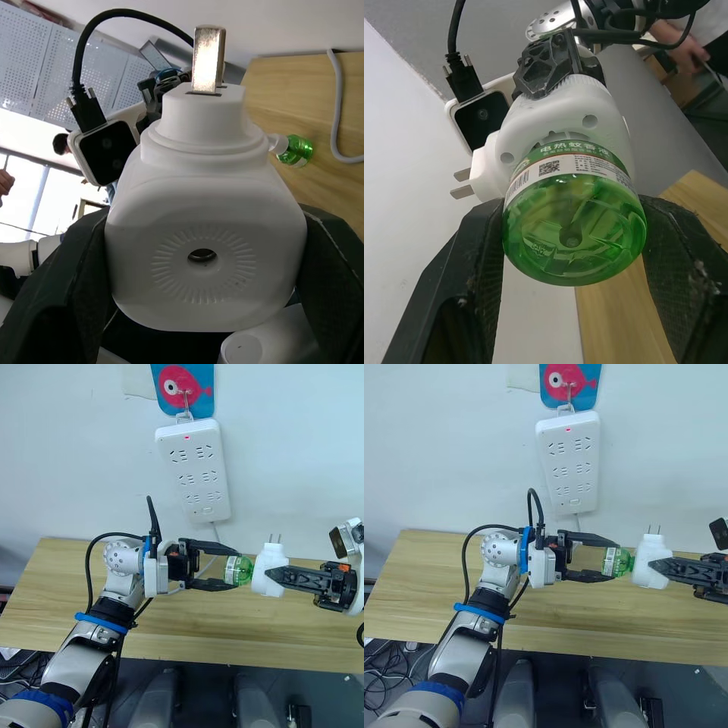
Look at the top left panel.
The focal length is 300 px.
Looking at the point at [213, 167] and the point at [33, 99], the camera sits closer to the point at [213, 167].
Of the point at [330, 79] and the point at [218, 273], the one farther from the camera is the point at [330, 79].
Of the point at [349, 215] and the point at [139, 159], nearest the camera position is the point at [139, 159].
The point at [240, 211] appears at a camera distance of 3 inches.
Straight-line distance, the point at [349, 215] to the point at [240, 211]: 13 inches.
